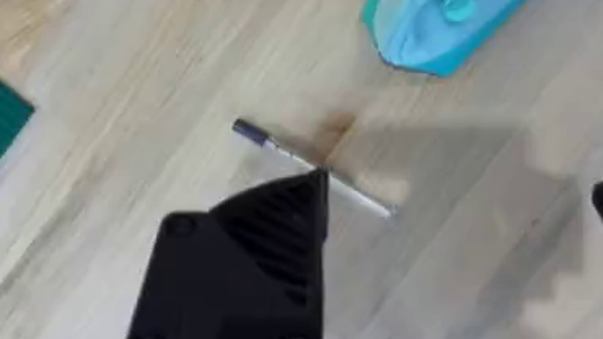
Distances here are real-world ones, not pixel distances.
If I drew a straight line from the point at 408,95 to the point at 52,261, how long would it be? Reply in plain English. About 28.0 centimeters.
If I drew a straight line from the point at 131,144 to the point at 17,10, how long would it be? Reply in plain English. About 13.7 centimeters.
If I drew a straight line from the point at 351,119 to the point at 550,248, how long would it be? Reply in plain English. About 15.9 centimeters.
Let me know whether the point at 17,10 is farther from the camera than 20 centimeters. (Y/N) Y
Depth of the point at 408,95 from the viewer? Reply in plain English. 40.9 centimeters or so.
